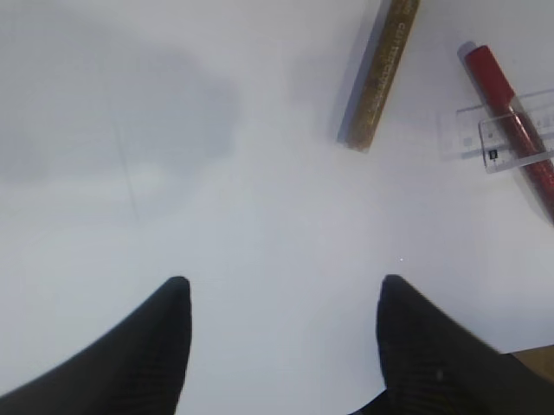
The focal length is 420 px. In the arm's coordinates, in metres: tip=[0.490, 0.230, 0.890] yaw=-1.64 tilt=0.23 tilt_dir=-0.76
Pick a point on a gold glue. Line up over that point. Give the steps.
Gold glue: pixel (381, 73)
Where the gripper would land: (250, 209)
Offset right in the image ~ 0.066 m
Offset up in the image ~ 0.074 m
Image right, in the arm's axes = (cos(yaw), sin(yaw)) = (cos(-1.64), sin(-1.64)) = (-0.069, -0.998)
Image up, in the arm's axes = (-sin(yaw), cos(yaw)) = (0.998, -0.069)
Move = offset right * image right + offset up * image up = 0.066 * (-0.069, -0.998) + 0.074 * (0.998, -0.069) = (0.069, -0.071) m
Target = tip + move = (0.490, 0.230) + (0.069, -0.071) = (0.559, 0.159) m
Length of the move = sqrt(0.069**2 + (-0.071)**2) = 0.099 m
Lined up already (within 0.02 m)? 0.099 >= 0.02, so no
